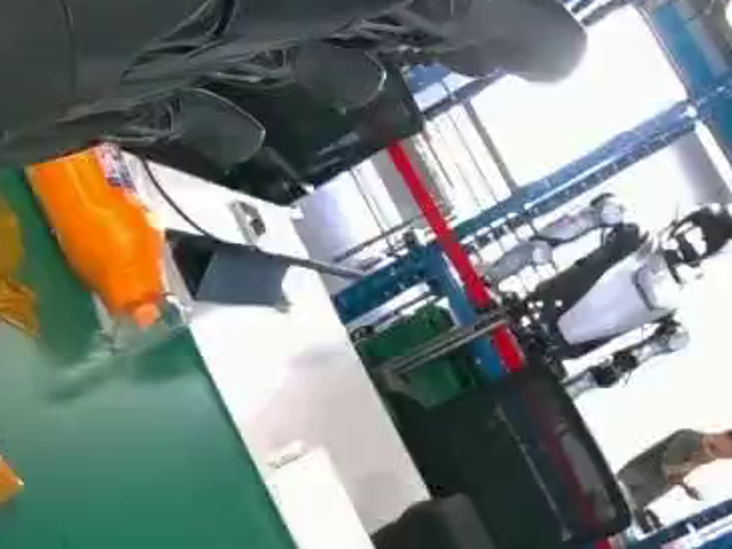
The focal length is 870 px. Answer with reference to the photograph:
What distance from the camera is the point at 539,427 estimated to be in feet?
6.83

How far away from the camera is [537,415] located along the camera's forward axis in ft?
6.85

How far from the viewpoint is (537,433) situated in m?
2.08

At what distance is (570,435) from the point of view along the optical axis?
207.2cm
